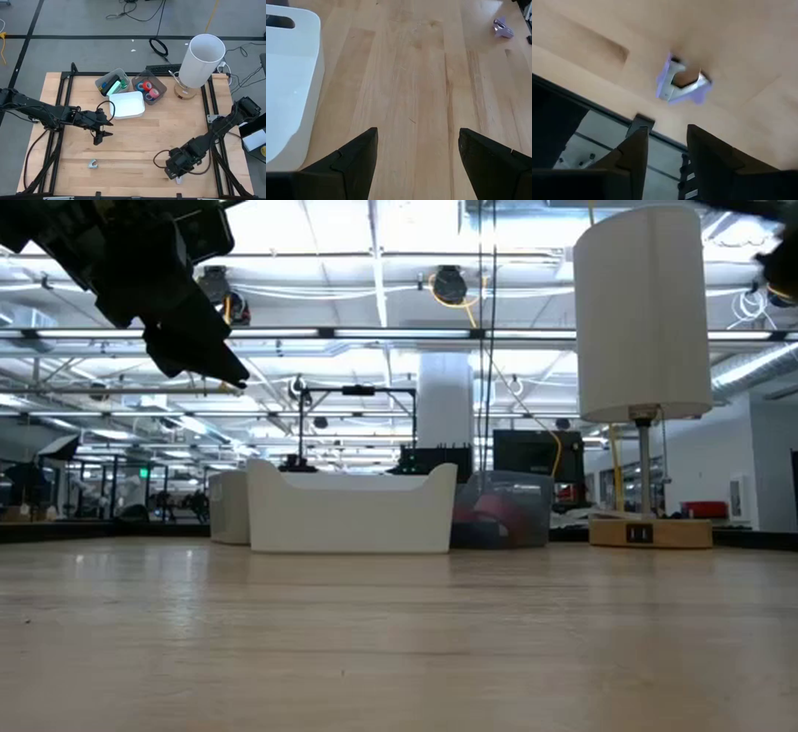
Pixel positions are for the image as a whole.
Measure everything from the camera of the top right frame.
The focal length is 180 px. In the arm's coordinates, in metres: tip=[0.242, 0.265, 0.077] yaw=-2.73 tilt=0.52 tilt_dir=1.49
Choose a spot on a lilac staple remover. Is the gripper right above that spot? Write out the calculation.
Lilac staple remover: pixel (685, 91)
Spot straight below the gripper: (684, 61)
Offset right in the image ≈ 0.006 m
Offset up in the image ≈ -0.023 m
Image right, in the arm's axes = (cos(yaw), sin(yaw)) = (cos(-2.73), sin(-2.73)) = (-0.916, -0.400)
Image up, in the arm's axes = (-sin(yaw), cos(yaw)) = (0.400, -0.916)
Move = offset right × image right + offset up × image up = 0.006 × (-0.916, -0.400) + (-0.023) × (0.400, -0.916) = (-0.015, 0.019) m
Goal = tip + move = (0.242, 0.265) + (-0.015, 0.019) = (0.227, 0.284) m
Length of the move = √((-0.015)² + 0.019²) = 0.024 m
Lined up (within 0.02 m)? 0.024 ≥ 0.02, so no
